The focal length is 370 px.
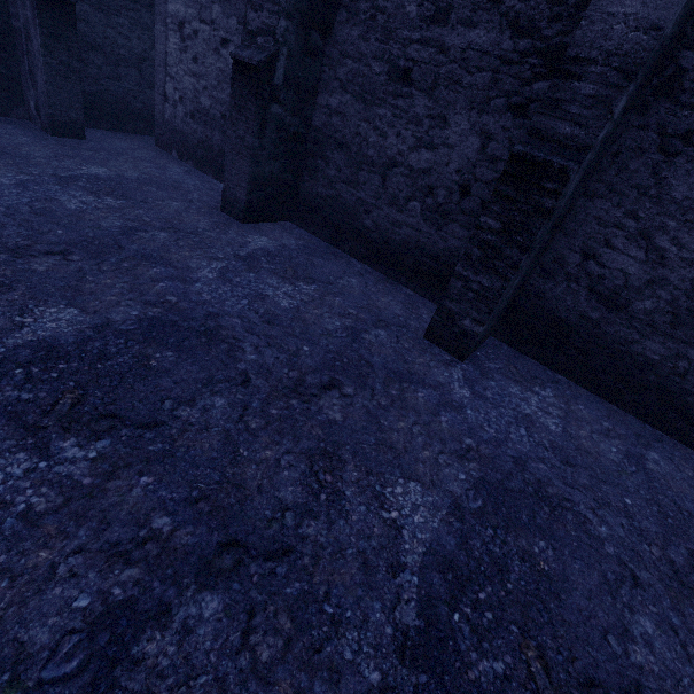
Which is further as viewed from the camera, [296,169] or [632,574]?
[296,169]

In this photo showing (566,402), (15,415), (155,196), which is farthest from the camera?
(155,196)

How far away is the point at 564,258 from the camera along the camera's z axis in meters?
4.64

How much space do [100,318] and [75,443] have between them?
1.43 meters

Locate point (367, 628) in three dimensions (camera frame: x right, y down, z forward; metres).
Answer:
(0.11, 1.49, 1.96)

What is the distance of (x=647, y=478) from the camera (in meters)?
3.75

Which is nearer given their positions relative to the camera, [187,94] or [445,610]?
[445,610]

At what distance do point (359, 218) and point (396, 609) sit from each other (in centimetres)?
549

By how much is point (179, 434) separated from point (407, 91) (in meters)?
5.30

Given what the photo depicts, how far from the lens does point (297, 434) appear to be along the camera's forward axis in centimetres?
289

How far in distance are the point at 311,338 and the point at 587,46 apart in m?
3.59

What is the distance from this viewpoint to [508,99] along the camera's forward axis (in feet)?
14.7

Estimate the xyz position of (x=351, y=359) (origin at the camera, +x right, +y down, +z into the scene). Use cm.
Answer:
(5, 13, 394)

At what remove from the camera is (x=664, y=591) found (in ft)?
8.90

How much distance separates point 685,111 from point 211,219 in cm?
607

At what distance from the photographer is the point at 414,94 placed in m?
5.08

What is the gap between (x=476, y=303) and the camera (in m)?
4.24

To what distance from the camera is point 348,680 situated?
69.3 inches

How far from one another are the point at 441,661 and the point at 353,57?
689cm

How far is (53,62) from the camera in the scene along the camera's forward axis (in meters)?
6.60

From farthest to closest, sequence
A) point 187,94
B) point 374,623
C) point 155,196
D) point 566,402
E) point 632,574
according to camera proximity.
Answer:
point 187,94
point 155,196
point 566,402
point 632,574
point 374,623

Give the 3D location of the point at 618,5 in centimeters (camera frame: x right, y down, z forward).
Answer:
(219, -275, 297)

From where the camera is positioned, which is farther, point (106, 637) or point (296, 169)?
point (296, 169)
